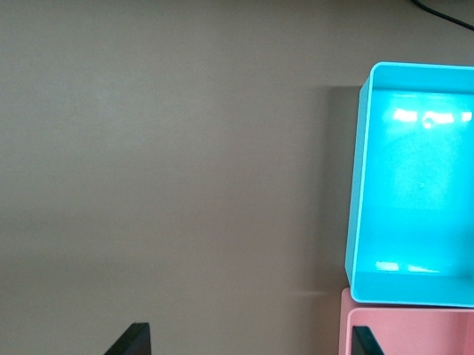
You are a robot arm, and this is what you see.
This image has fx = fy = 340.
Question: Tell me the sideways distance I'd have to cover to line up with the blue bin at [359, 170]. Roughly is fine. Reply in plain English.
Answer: To be in line with the blue bin at [359, 170], the fingertips should slide 5 in right.

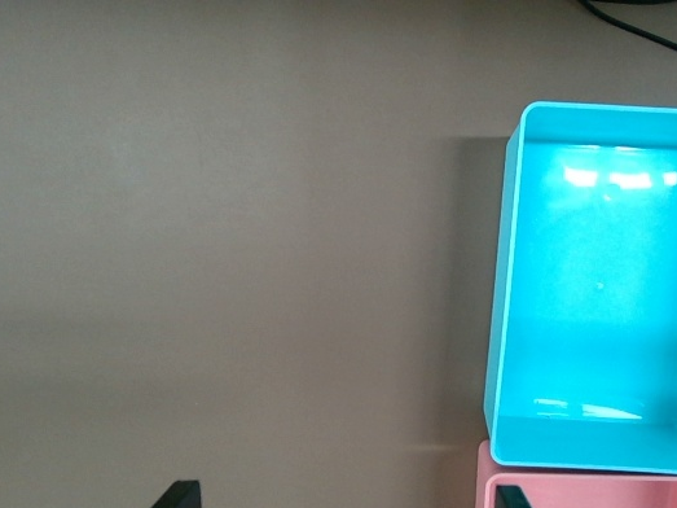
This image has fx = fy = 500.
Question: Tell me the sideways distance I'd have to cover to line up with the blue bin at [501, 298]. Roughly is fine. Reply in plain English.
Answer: To be in line with the blue bin at [501, 298], the fingertips should slide 5 in right.

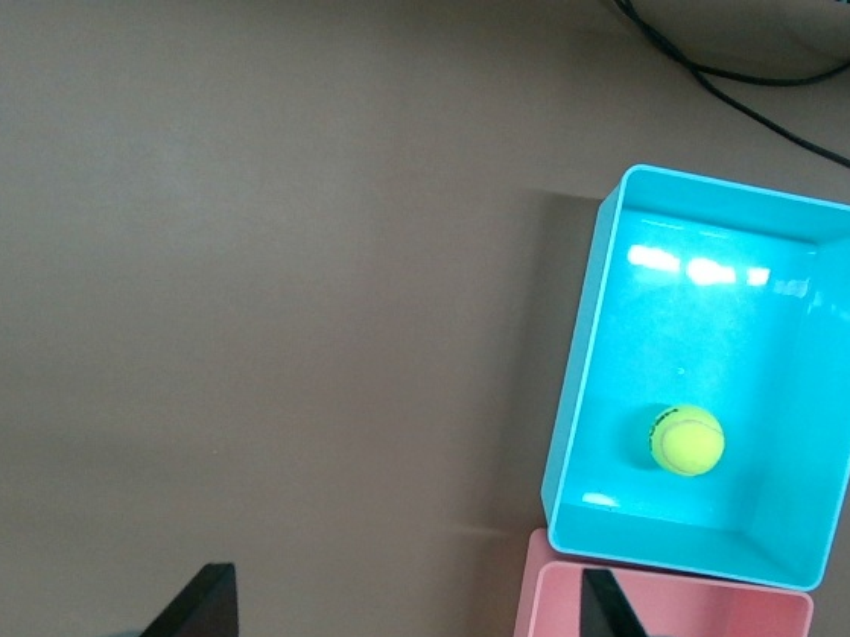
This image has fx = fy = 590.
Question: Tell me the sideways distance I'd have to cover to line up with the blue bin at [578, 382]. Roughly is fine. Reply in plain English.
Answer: To be in line with the blue bin at [578, 382], the fingertips should slide 5 in right.

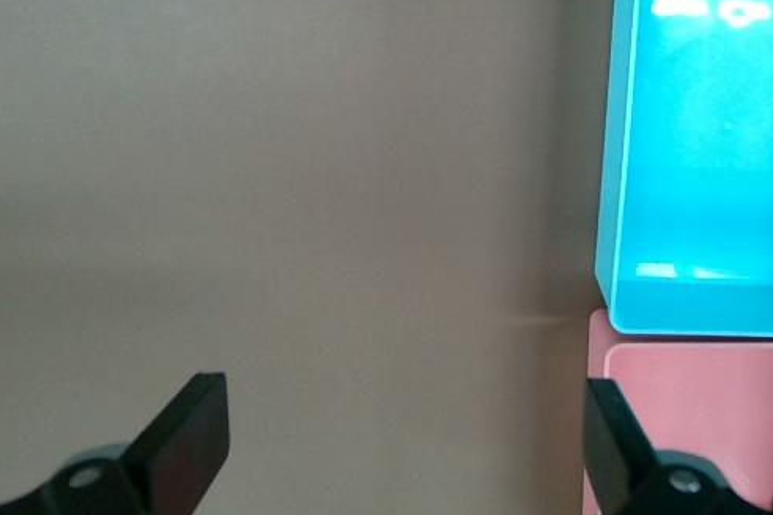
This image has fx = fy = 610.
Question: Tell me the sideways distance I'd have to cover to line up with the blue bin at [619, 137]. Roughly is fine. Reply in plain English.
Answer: To be in line with the blue bin at [619, 137], the fingertips should slide 6 in right.

